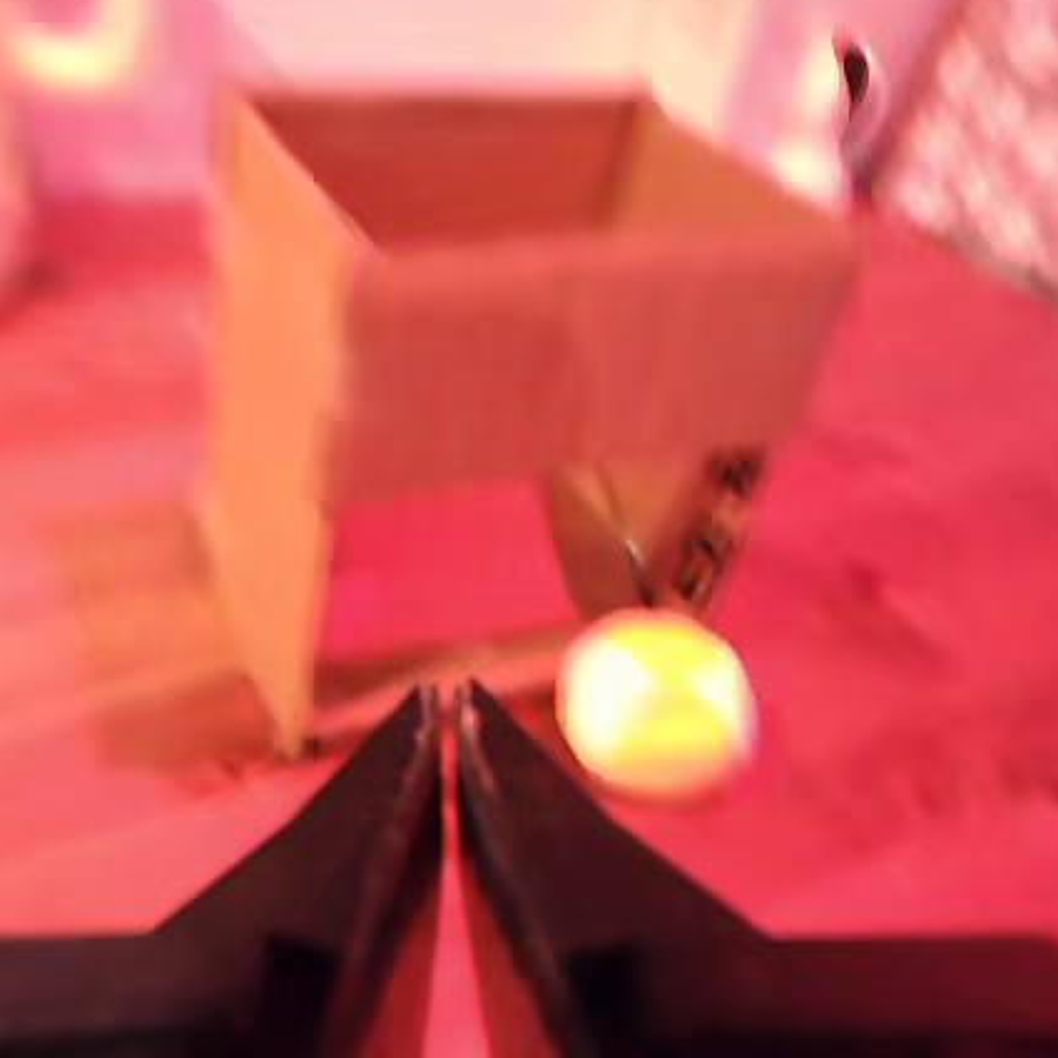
Would you say the footbag is wider than 0.15 meters? (yes/no)
Answer:
no
If the tower were slid to the footbag, which way would it move in the image, down or up?
Answer:
down
